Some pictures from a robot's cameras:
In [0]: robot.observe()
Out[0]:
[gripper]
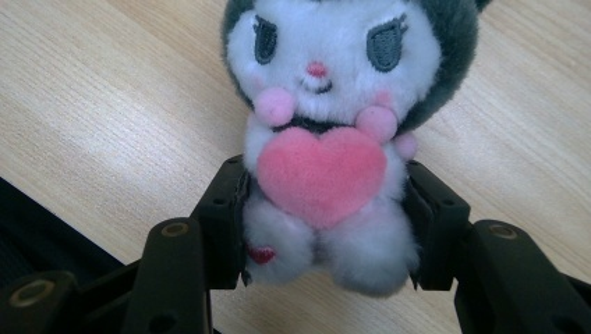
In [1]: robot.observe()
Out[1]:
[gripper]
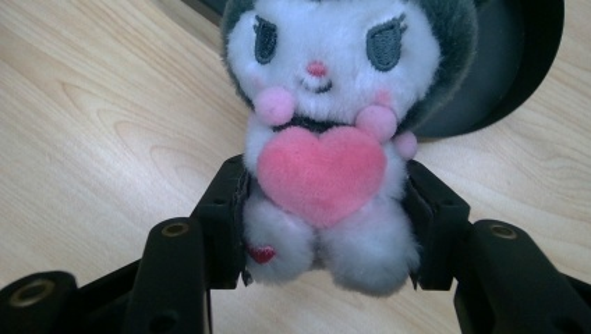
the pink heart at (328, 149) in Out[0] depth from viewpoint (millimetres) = 62
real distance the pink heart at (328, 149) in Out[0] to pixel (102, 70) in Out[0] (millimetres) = 124
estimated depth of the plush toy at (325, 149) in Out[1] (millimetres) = 62
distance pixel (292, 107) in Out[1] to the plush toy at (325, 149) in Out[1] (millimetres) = 12
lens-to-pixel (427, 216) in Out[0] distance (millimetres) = 73
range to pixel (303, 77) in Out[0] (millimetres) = 64
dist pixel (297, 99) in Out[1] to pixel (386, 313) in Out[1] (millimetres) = 183
